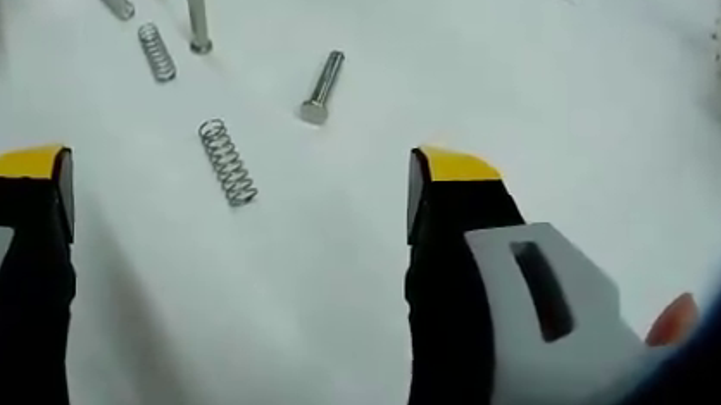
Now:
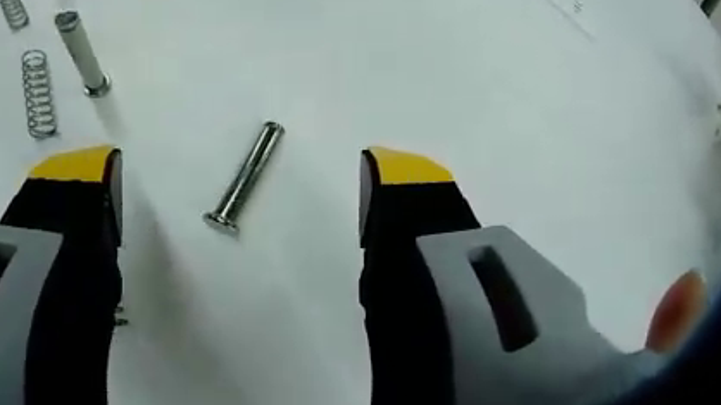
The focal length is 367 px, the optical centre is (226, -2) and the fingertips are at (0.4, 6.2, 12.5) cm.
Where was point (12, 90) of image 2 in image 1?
[131, 56]
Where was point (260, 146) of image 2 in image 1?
[331, 63]
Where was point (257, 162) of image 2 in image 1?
[330, 72]
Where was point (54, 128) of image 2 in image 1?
[173, 75]
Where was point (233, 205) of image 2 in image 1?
[319, 98]
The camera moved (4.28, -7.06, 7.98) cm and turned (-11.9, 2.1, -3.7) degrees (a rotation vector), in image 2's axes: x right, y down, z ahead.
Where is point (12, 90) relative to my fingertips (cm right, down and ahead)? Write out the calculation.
In image 1: (131, 56)
Lens distortion: too large to triangulate
Depth by eye ≈ 18.5 cm
Right of the camera ≈ -12.6 cm
Down from the camera ≈ 5.5 cm
Offset = (right, down, depth) - fingertips = (-12.6, 5.5, 18.5) - (0.4, 6.2, 12.5) = (-13.0, -0.7, 6.0) cm
Would closing now pinch that exact spot? no
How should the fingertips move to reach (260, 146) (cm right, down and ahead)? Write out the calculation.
In image 1: (331, 63)
Lens distortion: small
Without the rotation = (331, 63) rotated by (11.9, -2.1, 3.7) degrees = (313, -8)
Parallax in y = -8 - 146 = -154 px
Pixels from centre = -8 - (-2) = -6 px
Depth = (focal length · move down - pixels from centre · move ahead) / parallax = (367 · (-7.06) - (-6) · 7.98) / (-154) = (-2591.02 - (-47.88)) / (-154) = -2543.14 / (-154) = 16.5 cm
Right of the camera ≈ 1.6 cm
Down from the camera ≈ 7.1 cm
Offset = (right, down, depth) - fingertips = (1.6, 7.1, 16.5) - (0.4, 6.2, 12.5) = (1.2, 0.9, 4.0) cm
Would closing now pinch that exact spot? no
